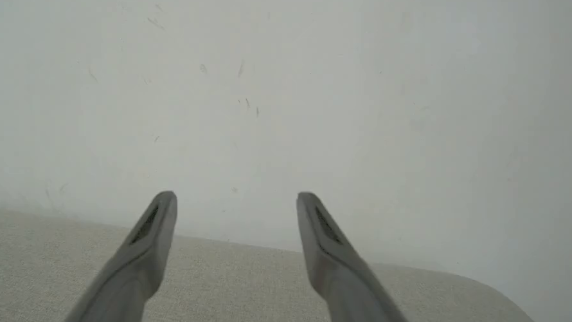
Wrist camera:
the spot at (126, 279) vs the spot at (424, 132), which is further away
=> spot at (424, 132)
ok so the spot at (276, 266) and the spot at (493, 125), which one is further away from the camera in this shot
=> spot at (493, 125)
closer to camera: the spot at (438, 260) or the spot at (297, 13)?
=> spot at (297, 13)
